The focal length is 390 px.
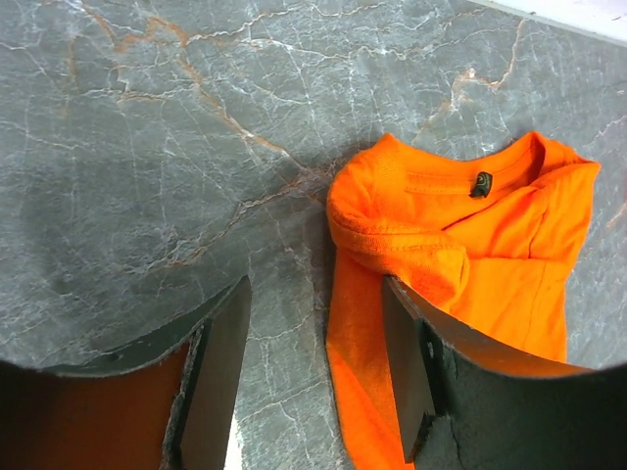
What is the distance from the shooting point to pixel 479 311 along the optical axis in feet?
0.741

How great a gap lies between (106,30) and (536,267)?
0.259 metres

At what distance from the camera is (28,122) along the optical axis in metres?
0.114

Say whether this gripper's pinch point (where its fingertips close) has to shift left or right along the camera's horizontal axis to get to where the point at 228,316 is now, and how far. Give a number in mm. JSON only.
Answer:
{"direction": "left", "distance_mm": 25}

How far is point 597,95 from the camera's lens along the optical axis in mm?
330

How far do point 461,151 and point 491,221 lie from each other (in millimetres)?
47

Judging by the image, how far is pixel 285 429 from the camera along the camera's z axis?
0.167 meters

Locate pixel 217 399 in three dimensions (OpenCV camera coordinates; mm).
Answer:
(-27, 43, 100)

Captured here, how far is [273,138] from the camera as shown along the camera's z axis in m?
0.160

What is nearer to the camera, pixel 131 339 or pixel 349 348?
pixel 131 339

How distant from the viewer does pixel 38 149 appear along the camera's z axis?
0.116 metres

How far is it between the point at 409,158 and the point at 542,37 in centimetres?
17.8

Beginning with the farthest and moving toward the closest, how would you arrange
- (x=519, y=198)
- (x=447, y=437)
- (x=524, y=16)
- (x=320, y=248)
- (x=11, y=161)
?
(x=524, y=16) > (x=519, y=198) > (x=320, y=248) > (x=11, y=161) > (x=447, y=437)

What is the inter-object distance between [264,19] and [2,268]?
12.9cm

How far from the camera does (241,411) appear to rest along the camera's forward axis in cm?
15.6

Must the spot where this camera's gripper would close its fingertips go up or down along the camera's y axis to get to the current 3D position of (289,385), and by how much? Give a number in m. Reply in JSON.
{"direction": "down", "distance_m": 0.047}

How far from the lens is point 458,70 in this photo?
0.225 m

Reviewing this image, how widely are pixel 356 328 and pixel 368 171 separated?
6.8 centimetres

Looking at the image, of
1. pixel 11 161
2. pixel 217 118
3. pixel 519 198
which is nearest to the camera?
pixel 11 161

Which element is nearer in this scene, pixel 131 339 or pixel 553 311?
pixel 131 339

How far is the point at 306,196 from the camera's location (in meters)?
0.169

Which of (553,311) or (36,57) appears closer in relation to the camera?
(36,57)

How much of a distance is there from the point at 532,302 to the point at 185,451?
0.243 m

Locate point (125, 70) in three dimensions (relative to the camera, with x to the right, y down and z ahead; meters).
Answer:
(-0.065, -0.056, 0.128)

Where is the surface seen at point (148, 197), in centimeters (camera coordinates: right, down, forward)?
(-6.0, -1.4, 13.4)

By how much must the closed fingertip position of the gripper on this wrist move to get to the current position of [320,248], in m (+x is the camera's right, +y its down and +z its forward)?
(0.002, -0.013, 0.025)

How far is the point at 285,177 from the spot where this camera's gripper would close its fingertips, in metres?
0.047
